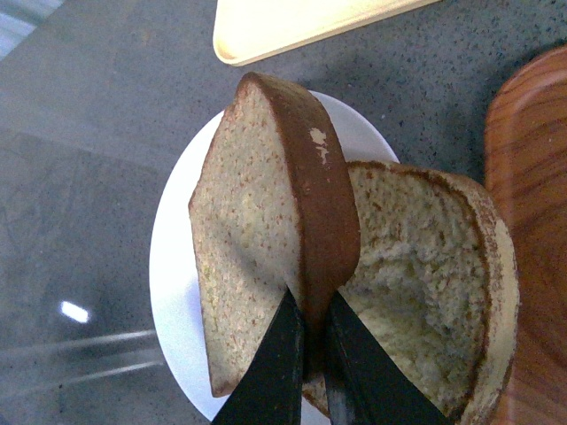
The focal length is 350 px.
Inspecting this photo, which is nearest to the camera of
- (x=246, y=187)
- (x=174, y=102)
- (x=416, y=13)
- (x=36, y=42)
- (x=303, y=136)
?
(x=303, y=136)

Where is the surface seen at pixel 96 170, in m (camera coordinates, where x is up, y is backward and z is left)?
(0.057, -0.430, 0.230)

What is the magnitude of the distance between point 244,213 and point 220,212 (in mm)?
37

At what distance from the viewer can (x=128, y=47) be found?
16.83 inches

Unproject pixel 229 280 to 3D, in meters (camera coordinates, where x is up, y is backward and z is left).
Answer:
(-0.028, -0.153, 0.024)

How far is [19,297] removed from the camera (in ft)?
1.704

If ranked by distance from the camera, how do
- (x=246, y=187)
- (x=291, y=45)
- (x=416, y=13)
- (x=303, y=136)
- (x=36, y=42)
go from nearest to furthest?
(x=303, y=136) < (x=246, y=187) < (x=416, y=13) < (x=291, y=45) < (x=36, y=42)

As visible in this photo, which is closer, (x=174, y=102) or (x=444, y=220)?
(x=444, y=220)

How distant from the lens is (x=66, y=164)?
48.8cm

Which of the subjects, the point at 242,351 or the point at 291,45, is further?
the point at 291,45

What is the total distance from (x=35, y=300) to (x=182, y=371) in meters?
0.377

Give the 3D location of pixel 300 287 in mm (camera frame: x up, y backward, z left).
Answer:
(-17, -87, -4)

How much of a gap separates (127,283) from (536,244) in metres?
0.338

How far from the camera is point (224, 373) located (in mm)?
164

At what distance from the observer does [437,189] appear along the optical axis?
0.385 feet

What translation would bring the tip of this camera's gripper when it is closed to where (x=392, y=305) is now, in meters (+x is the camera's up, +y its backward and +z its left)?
(-0.009, -0.023, -0.030)

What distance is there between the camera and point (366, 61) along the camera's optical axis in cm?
21.5

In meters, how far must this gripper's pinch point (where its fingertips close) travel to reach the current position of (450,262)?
0.046

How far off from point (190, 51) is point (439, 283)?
32.4 cm

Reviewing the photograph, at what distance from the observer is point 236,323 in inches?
5.71

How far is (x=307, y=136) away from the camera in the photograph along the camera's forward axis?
9.9cm

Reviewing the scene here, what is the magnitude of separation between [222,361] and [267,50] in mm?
216

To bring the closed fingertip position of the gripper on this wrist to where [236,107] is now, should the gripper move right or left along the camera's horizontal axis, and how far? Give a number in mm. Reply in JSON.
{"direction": "left", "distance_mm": 26}

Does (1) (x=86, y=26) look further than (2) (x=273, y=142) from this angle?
Yes

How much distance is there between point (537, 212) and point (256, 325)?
0.411ft

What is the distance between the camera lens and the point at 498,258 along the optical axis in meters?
0.103

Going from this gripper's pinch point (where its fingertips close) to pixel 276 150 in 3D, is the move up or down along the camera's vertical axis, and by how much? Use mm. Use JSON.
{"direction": "up", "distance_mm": 41}
